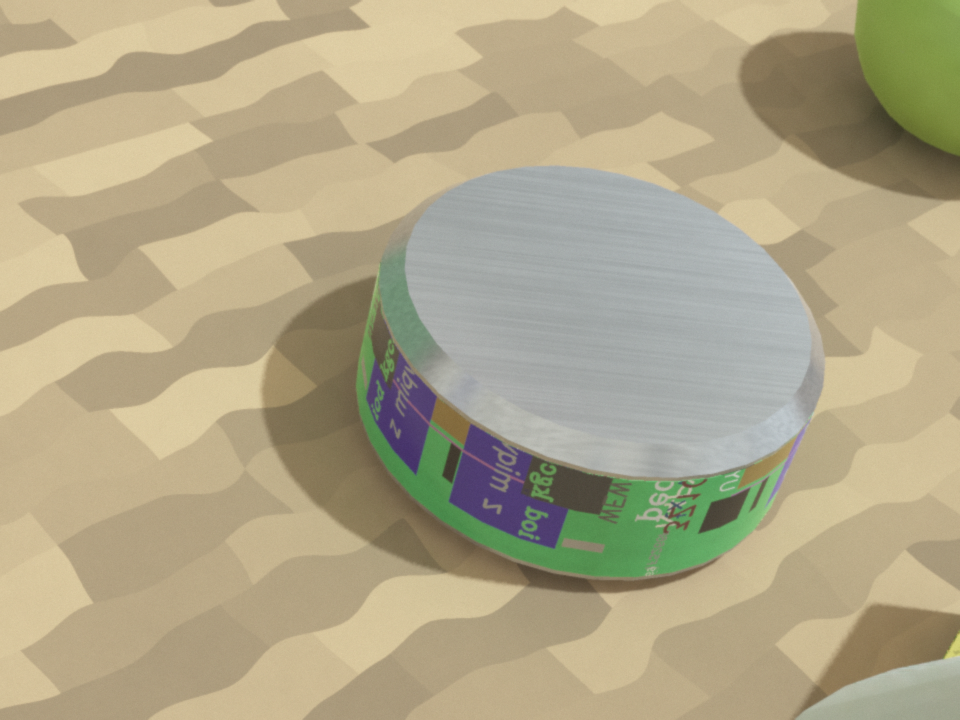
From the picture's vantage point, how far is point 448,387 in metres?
0.308

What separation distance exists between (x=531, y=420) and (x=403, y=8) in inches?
7.26

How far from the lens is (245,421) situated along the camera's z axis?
0.338 meters

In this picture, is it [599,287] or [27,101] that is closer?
[599,287]

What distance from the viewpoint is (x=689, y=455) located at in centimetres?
30.6

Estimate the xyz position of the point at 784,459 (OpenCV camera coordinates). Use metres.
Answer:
(0.055, 0.018, 0.324)

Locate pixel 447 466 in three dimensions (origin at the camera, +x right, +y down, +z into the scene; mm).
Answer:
(-6, 19, 315)

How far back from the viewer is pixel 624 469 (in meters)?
0.303

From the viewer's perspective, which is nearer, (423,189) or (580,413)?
(580,413)

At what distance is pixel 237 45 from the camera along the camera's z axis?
42.9 centimetres

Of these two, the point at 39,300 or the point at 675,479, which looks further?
the point at 39,300

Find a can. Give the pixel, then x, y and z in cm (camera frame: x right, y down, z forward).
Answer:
(586,371), at (1.9, 0.2, 31.4)

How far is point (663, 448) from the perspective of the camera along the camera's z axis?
30.5 centimetres

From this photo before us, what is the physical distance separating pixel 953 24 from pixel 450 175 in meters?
0.122

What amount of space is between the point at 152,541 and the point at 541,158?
0.152 m

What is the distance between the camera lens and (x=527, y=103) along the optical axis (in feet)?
1.431

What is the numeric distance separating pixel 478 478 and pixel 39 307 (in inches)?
3.85

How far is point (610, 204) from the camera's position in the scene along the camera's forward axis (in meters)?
0.352
